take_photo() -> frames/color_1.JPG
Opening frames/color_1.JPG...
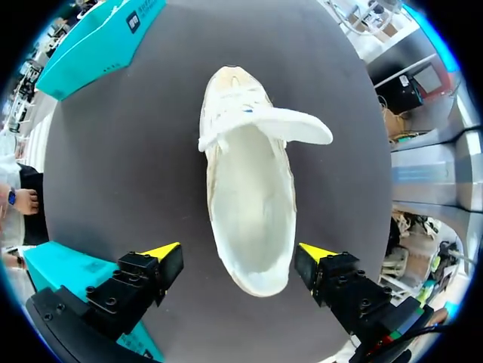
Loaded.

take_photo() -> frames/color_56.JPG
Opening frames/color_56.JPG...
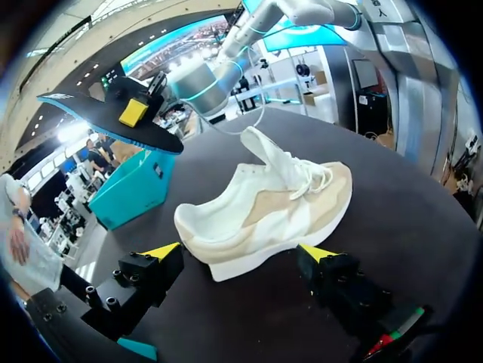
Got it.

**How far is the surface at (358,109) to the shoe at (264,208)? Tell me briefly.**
It's about 2.156 metres.

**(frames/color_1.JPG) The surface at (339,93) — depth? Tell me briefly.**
Around 0.259 metres.

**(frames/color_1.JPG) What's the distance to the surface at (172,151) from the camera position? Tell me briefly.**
0.225 metres or so.

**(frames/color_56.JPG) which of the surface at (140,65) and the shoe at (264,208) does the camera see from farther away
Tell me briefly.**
The surface at (140,65) is deeper.

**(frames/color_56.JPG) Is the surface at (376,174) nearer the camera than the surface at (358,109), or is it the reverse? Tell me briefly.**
The surface at (376,174) is the nearer one.

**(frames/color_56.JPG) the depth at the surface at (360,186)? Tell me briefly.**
Around 0.249 metres.

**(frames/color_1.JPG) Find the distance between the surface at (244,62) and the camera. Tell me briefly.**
Somewhere near 0.237 metres.

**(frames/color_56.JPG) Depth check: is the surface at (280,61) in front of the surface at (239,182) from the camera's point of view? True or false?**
false

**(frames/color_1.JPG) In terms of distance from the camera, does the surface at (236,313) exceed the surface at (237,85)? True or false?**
true

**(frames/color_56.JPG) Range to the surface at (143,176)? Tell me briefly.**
0.408 metres or so.

